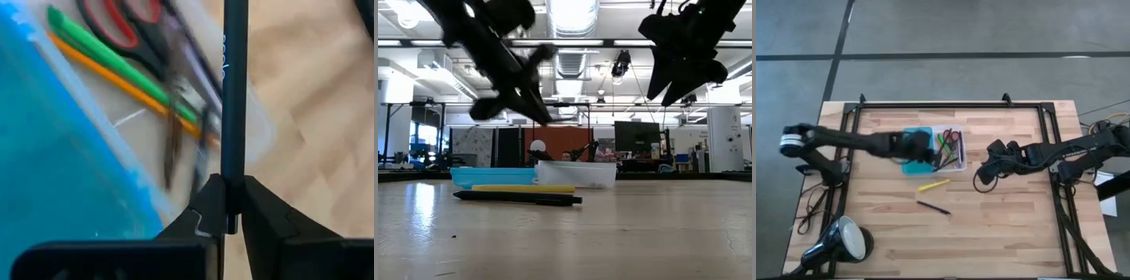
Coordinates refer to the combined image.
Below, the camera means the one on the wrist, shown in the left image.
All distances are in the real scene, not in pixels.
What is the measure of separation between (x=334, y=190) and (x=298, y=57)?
184mm

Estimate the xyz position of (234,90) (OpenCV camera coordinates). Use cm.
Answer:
(1.8, -1.9, 9.4)

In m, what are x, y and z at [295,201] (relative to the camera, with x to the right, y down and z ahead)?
(0.124, 0.070, 0.276)

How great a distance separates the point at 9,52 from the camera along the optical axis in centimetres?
20.5

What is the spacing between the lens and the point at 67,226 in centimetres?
19.6

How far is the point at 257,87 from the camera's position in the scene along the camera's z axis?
29.0 centimetres

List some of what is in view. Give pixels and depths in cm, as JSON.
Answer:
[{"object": "dark pen", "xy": [234, 92], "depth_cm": 9.4}]

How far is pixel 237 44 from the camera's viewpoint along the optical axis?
93mm

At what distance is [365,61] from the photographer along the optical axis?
1.374 feet

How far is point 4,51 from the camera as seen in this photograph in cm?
20.3

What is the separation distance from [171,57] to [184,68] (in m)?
0.017

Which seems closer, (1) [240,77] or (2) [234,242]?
(1) [240,77]

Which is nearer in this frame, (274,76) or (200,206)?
(200,206)

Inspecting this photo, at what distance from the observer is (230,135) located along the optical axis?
9.5cm

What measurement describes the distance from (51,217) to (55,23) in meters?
0.155

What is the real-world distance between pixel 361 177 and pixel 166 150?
28.8 centimetres

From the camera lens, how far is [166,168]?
0.244 metres

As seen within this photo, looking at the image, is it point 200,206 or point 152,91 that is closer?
point 200,206
